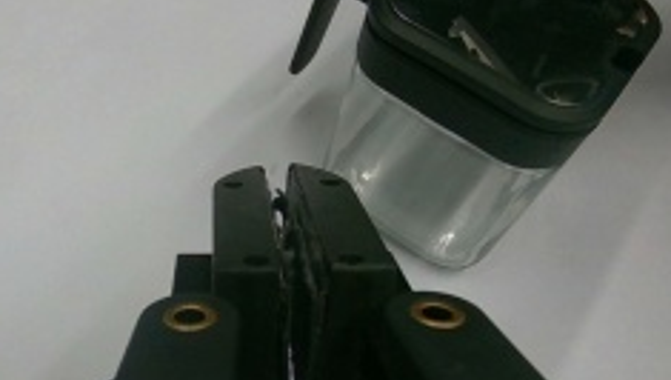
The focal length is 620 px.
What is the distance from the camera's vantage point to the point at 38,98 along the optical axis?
24.9 centimetres

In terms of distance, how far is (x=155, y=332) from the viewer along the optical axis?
0.229 ft

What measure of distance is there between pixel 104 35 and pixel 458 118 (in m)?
0.176

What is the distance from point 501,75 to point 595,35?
0.120 ft

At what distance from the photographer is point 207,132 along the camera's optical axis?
0.258 metres

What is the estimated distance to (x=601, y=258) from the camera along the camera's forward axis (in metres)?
0.264

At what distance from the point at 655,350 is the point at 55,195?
9.04 inches

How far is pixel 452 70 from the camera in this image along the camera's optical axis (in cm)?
18.3

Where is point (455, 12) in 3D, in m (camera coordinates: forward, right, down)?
(0.194, 0.034, -0.052)

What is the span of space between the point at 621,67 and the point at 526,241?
0.085 m

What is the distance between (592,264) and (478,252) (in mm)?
54

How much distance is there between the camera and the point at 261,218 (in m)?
0.094

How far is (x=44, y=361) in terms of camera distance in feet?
0.614

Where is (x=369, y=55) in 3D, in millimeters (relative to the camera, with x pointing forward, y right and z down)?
(197, 9, -41)

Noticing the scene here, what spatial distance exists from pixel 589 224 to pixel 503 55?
116mm

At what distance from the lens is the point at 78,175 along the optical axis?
0.231 meters

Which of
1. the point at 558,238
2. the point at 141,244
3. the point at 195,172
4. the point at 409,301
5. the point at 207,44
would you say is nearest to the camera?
the point at 409,301

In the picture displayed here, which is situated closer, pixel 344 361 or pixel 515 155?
pixel 344 361

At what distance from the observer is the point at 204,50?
0.286m

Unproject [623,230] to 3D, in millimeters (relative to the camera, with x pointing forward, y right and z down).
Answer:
(276, 116, 17)

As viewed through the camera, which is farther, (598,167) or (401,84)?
(598,167)

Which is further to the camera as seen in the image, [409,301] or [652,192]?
[652,192]

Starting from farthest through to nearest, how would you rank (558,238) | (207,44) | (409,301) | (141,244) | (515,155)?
(207,44) → (558,238) → (141,244) → (515,155) → (409,301)
